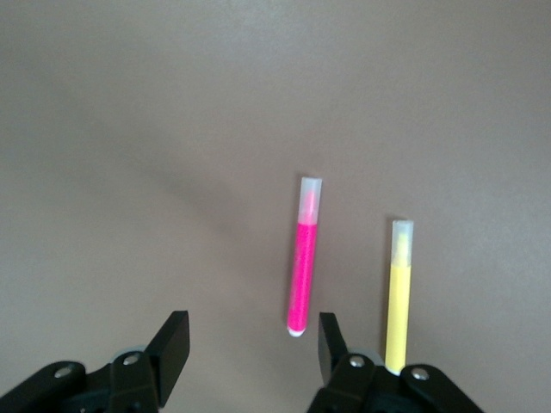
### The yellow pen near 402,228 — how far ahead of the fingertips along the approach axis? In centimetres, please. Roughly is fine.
10 cm

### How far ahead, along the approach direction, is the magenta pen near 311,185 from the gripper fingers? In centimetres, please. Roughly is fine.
10 cm

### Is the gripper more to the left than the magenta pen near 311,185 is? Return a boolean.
true

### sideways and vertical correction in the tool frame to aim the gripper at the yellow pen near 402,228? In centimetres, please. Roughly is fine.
right by 11 cm / up by 3 cm

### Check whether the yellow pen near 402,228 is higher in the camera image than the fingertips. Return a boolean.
true

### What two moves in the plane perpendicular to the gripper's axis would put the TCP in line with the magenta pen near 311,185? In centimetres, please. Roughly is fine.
right by 4 cm / up by 7 cm

